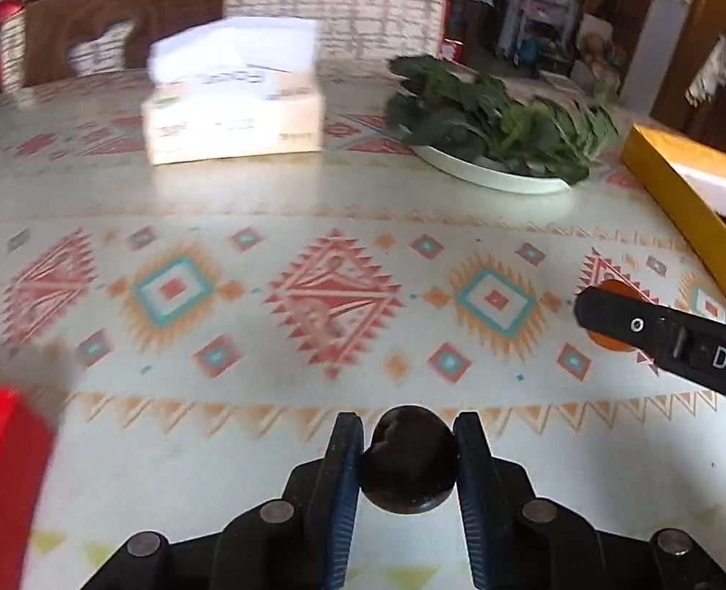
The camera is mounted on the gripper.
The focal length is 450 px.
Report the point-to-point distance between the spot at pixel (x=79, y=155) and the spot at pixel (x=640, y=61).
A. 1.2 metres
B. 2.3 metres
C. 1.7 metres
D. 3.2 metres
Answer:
D. 3.2 metres
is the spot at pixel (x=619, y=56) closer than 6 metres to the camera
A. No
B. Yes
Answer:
B. Yes
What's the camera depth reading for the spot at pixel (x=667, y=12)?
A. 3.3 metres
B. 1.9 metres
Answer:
B. 1.9 metres
